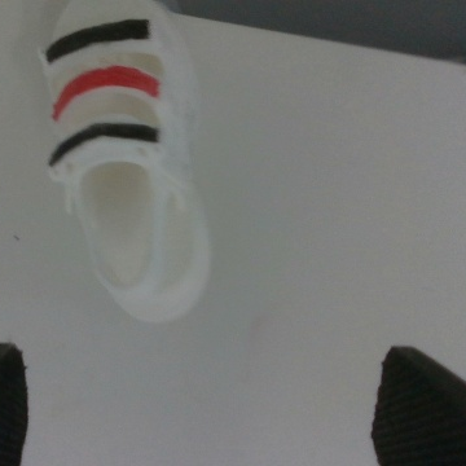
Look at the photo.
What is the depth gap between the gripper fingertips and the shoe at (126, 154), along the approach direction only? Roughly 3.8 inches ahead of the tips.
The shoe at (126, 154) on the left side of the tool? Yes
